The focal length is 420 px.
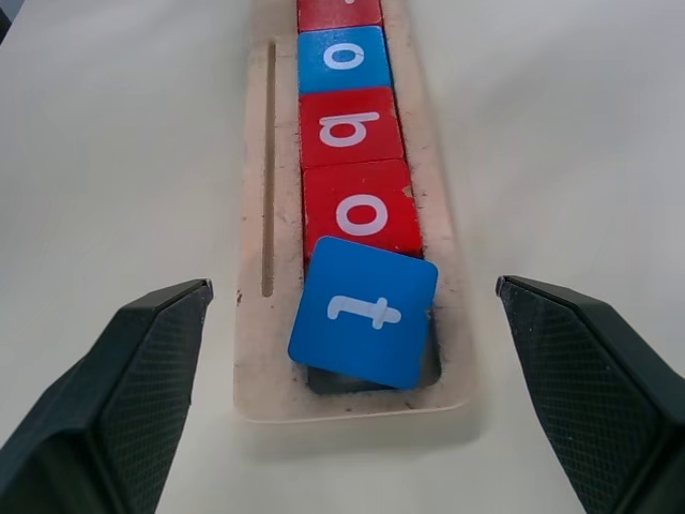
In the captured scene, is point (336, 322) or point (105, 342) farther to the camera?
point (336, 322)

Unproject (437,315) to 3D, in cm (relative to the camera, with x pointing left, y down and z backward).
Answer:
(-2.7, 1.6, -11.4)

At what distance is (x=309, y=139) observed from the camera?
135mm

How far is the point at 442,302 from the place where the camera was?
0.381 ft

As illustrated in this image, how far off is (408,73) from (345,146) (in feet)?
0.16

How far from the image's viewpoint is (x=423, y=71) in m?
0.17

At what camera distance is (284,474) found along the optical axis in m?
0.11

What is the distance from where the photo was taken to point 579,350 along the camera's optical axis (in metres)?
0.07

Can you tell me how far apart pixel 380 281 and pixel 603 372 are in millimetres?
50

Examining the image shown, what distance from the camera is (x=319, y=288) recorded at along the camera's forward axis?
0.337ft

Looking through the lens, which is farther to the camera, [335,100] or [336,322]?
[335,100]

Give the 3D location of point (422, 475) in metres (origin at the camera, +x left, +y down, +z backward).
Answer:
(-0.022, 0.056, -0.108)

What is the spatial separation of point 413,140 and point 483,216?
3.4cm

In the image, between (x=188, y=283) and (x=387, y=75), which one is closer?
(x=188, y=283)

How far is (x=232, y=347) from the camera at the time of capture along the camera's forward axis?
0.398ft

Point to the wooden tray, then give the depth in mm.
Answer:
(258, 354), 112 mm

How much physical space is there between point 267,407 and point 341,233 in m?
0.05

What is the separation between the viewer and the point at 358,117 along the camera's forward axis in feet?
0.45
